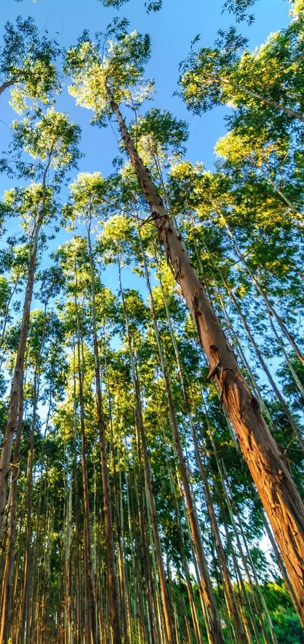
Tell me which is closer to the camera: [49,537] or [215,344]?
[215,344]

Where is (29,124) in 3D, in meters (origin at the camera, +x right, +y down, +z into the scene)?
(-3.03, -4.91, 7.70)

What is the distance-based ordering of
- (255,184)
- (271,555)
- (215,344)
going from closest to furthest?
(215,344) < (271,555) < (255,184)

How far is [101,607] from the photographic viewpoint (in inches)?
361

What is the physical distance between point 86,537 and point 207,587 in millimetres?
2527

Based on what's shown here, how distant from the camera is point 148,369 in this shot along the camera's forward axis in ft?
31.2

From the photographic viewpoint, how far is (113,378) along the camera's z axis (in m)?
9.77

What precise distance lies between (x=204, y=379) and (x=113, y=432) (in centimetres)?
389

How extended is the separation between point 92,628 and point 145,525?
15.7ft

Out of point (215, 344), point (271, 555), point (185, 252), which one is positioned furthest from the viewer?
point (271, 555)

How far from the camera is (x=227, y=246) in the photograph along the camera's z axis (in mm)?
9453

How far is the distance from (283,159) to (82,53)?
571 cm

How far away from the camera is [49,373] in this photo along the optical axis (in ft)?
31.4

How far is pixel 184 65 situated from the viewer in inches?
285

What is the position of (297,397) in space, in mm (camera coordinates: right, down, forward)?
(4423, 2295, 9406)

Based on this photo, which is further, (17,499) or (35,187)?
(17,499)

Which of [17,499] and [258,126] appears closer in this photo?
[258,126]

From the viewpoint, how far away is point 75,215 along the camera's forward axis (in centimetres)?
898

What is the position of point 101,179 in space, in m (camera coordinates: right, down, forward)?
(-1.48, -4.23, 9.19)

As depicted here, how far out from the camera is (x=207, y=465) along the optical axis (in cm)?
933

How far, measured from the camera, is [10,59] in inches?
243

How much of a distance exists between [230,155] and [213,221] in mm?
2261

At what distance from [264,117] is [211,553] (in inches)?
463
